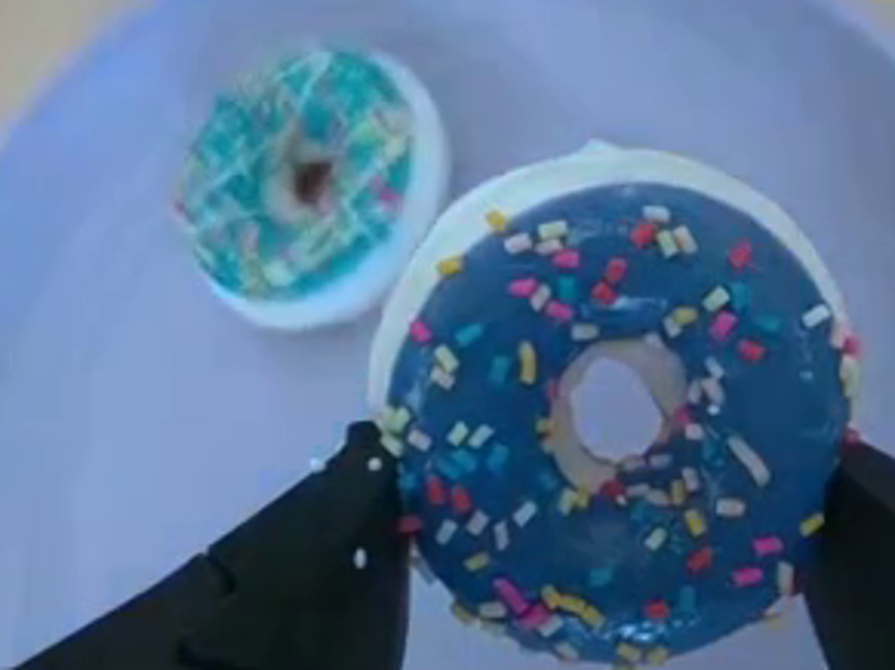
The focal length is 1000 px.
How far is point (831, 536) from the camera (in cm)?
9.4
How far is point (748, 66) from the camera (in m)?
0.136
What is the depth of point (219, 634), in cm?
6.3
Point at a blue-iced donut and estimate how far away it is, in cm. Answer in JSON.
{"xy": [644, 268], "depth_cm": 8.9}
